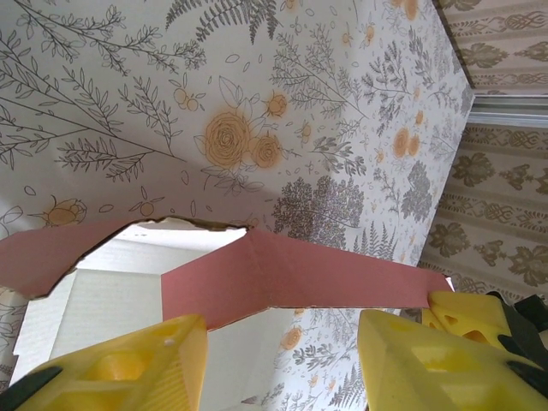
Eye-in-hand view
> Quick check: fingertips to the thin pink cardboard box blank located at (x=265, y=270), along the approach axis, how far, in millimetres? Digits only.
25
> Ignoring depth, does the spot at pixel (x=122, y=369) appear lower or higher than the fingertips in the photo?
lower
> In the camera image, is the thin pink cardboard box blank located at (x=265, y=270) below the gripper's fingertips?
no
